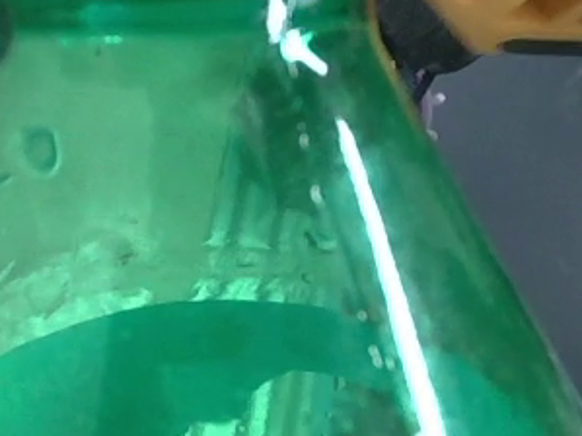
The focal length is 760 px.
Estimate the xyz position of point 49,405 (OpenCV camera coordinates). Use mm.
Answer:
(-16, 12, 49)

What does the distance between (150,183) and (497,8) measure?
72 millimetres

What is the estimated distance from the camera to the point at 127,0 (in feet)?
0.178

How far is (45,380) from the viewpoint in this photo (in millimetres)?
49

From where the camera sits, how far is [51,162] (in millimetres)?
54

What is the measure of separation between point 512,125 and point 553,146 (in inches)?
1.91

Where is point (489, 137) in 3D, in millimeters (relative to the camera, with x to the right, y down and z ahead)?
(151, -63, 600)

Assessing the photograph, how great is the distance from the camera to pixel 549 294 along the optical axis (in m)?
0.594

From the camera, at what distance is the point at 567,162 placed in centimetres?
65.0

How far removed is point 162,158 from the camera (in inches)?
2.09

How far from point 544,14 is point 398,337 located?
78 mm

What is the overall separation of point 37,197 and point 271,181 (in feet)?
0.056

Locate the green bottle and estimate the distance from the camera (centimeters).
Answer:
[197,361], 5.0 centimeters

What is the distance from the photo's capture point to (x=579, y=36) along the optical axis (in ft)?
0.401

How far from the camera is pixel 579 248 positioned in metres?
0.630
